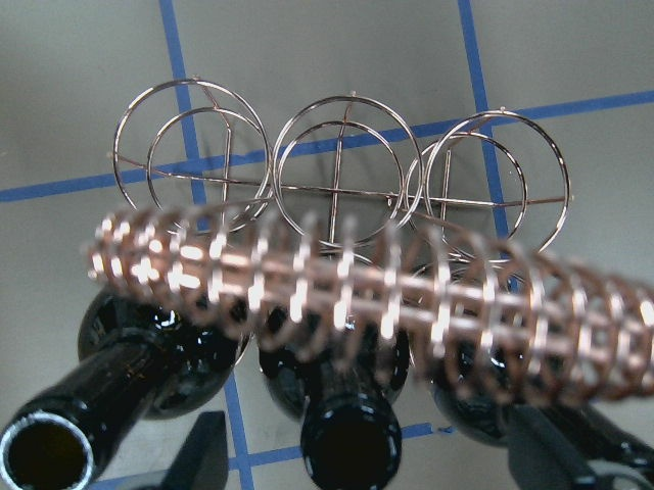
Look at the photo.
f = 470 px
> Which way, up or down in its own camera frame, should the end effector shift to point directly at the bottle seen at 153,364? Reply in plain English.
Shift up, then it points at the bottle seen at 153,364.
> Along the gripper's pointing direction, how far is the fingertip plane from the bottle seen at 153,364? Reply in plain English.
0.8 cm ahead.
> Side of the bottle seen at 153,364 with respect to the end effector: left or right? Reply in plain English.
The bottle seen at 153,364? left.
